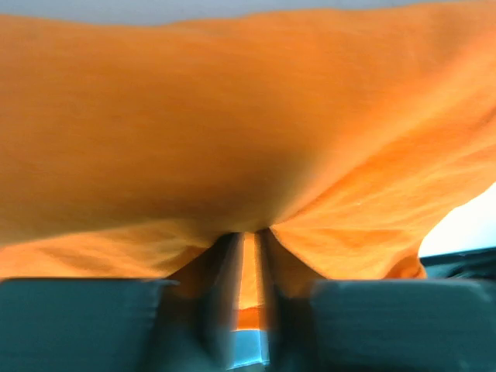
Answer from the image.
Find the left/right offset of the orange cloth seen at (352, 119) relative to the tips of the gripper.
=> 3.9cm right
